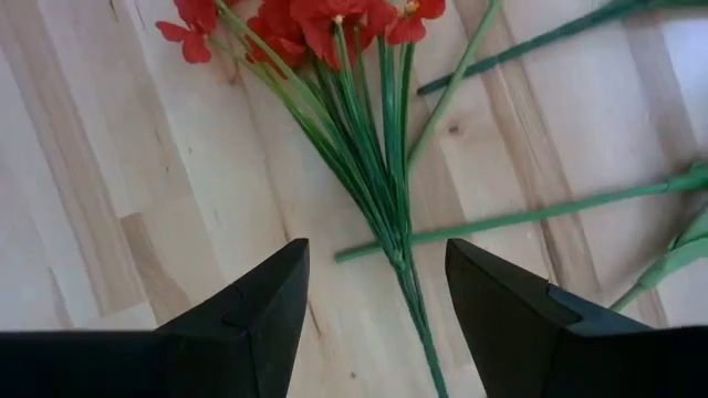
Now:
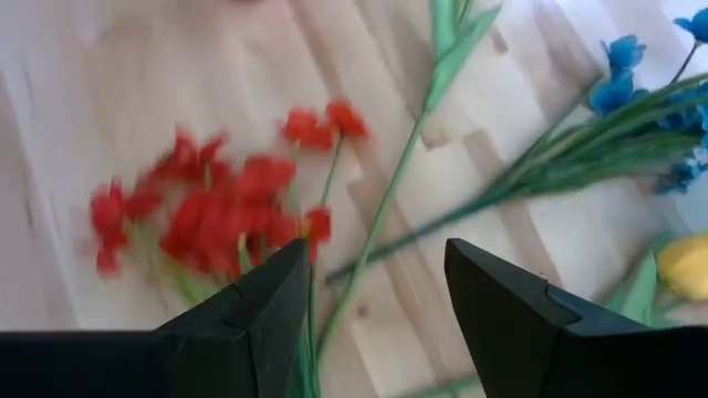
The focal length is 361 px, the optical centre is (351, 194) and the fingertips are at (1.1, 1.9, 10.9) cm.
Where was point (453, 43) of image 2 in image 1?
out of view
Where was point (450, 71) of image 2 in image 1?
out of view
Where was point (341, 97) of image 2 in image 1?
out of view
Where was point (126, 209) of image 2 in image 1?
out of view
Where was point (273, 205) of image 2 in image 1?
out of view
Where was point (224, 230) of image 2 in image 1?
[318, 7]
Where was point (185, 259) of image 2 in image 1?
[276, 39]
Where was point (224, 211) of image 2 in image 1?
out of view
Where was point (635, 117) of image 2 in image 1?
out of view
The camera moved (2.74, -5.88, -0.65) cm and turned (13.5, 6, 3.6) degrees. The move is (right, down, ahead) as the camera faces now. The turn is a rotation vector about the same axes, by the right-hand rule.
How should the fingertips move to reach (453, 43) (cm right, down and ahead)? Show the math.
In image 1: out of view, so can't triangulate
Depth by eye ≈ 22.9 cm
Right of the camera = (x − centre x) × depth ÷ focal length = (453 − 351) × 22.9 ÷ 361 = 6.5 cm
Down from the camera = (y − centre y) × depth ÷ focal length = (43 − 194) × 22.9 ÷ 361 = -9.6 cm
From the fingertips = (right, down, depth) − fingertips = (6.5, -9.6, 22.9) − (1.1, 1.9, 10.9) = (5.4, -11.5, 12.0) cm
Would closing now pinch that exact spot? no
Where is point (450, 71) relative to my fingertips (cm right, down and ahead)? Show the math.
In image 1: out of view, so can't triangulate
Depth by eye ≈ 23.0 cm
Right of the camera = (x − centre x) × depth ÷ focal length = (450 − 351) × 23.0 ÷ 361 = 6.3 cm
Down from the camera = (y − centre y) × depth ÷ focal length = (71 − 194) × 23.0 ÷ 361 = -7.8 cm
From the fingertips = (right, down, depth) − fingertips = (6.3, -7.8, 23.0) − (1.1, 1.9, 10.9) = (5.2, -9.7, 12.1) cm
Would closing now pinch that exact spot? no
